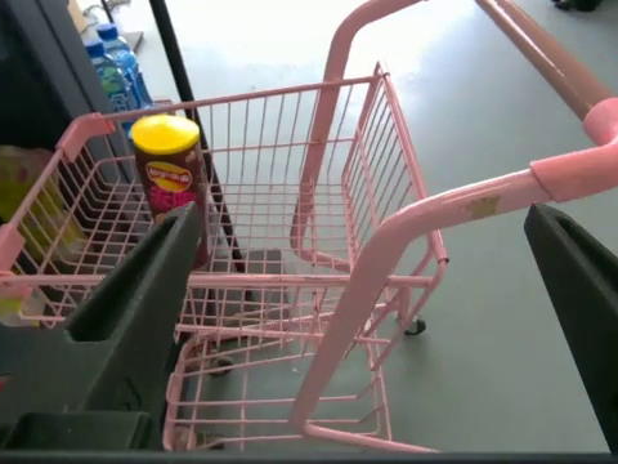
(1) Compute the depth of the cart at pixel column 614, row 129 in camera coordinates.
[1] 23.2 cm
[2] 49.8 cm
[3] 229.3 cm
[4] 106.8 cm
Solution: [1]
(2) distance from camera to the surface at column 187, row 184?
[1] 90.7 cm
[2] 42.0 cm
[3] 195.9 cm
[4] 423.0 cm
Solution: [2]
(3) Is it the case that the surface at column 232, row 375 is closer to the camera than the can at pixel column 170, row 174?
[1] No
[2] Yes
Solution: [1]
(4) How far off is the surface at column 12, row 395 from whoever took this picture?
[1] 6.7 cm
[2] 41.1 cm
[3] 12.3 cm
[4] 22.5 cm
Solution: [1]
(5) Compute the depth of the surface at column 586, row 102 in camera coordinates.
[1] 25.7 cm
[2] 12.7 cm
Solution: [1]
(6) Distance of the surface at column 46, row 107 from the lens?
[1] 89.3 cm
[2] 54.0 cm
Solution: [2]
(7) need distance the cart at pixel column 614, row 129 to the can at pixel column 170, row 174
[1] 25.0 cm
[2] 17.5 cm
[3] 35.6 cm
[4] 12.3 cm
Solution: [3]
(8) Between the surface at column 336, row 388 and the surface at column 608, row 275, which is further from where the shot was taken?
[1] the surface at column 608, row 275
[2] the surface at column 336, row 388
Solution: [2]
